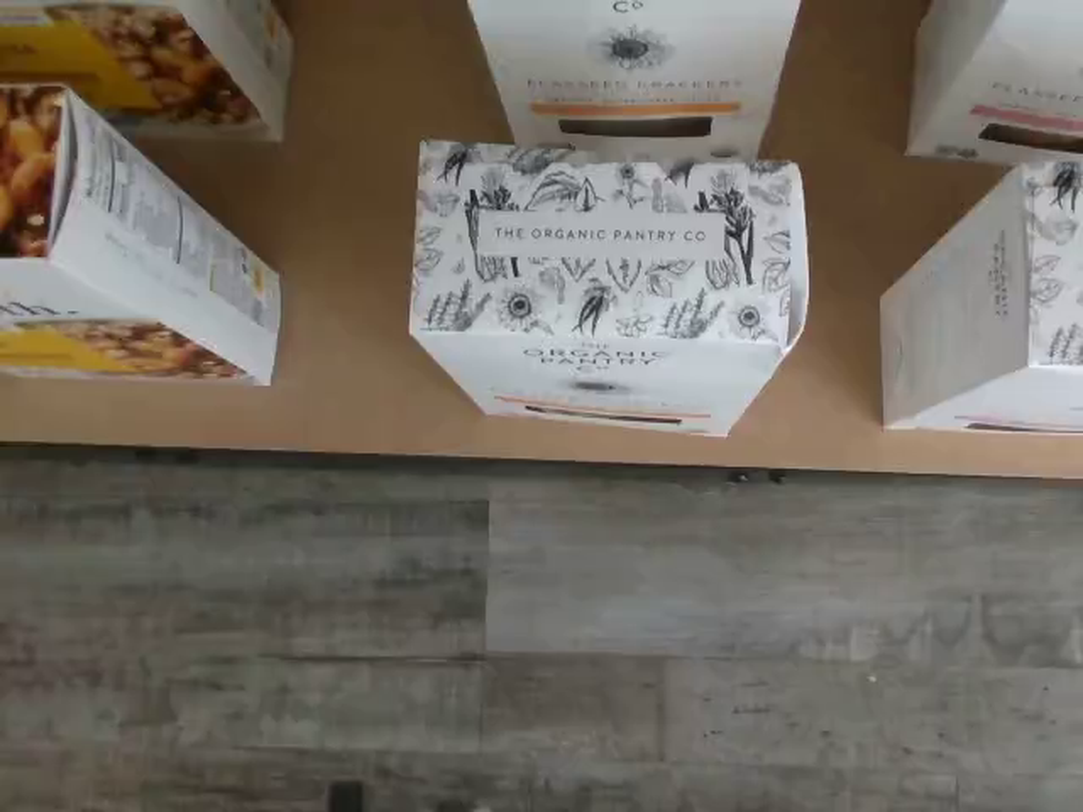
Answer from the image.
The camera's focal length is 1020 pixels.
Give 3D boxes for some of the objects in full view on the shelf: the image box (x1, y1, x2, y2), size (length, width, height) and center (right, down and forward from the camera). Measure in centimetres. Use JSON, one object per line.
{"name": "white floral cracker box", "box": [410, 142, 809, 435], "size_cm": [12.2, 6.4, 19.4], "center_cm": [2.7, -3.2, 40.5]}

